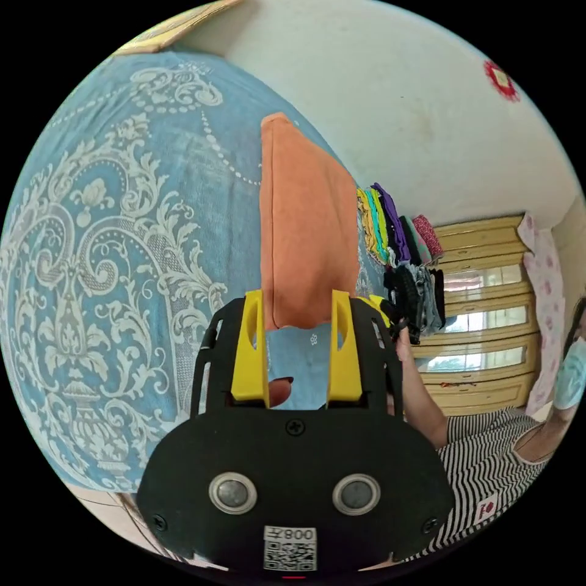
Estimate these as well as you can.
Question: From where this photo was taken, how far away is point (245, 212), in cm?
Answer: About 28.2 cm.

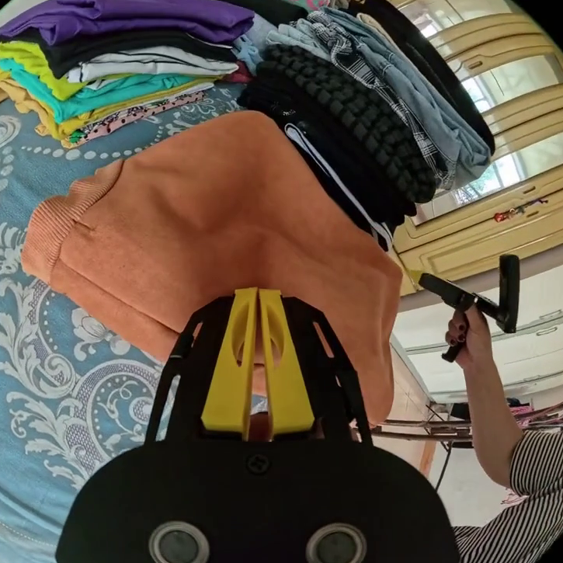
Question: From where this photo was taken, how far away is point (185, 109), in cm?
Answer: About 35.0 cm.

